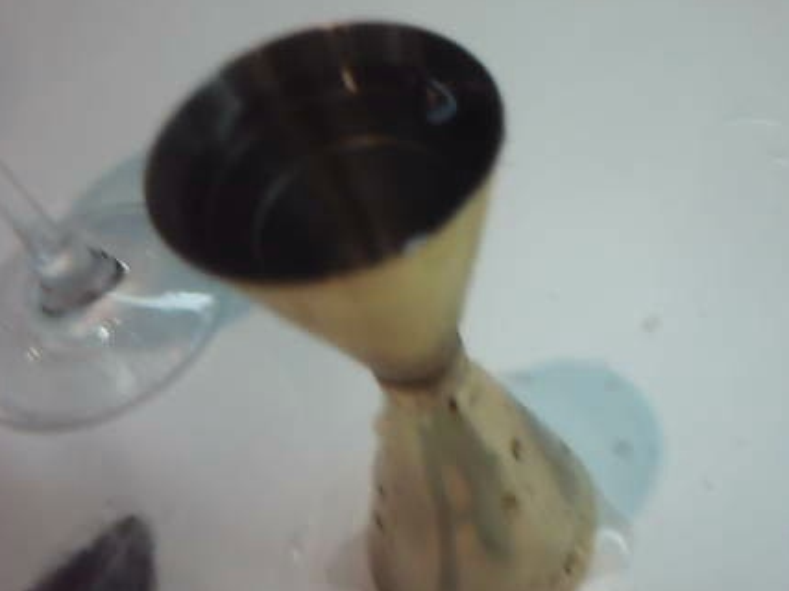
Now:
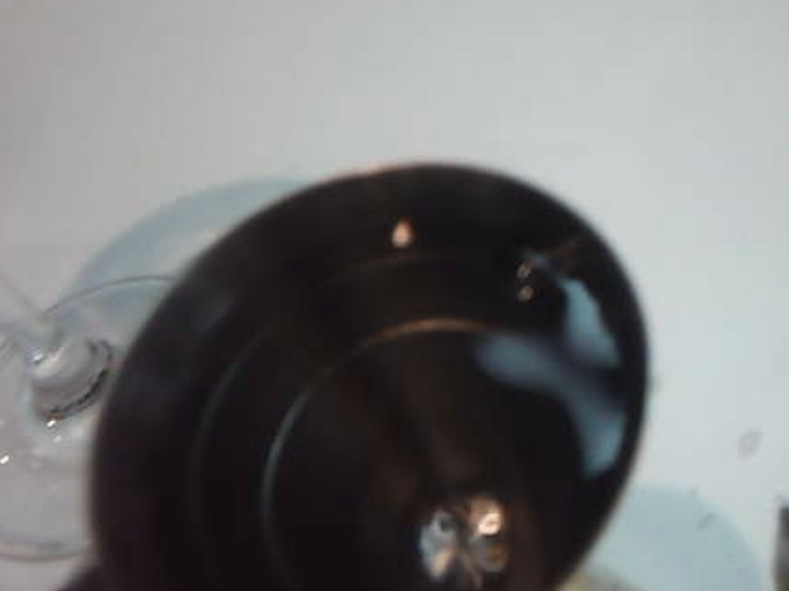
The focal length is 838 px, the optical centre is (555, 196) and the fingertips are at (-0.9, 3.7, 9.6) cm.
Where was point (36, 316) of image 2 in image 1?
[47, 223]
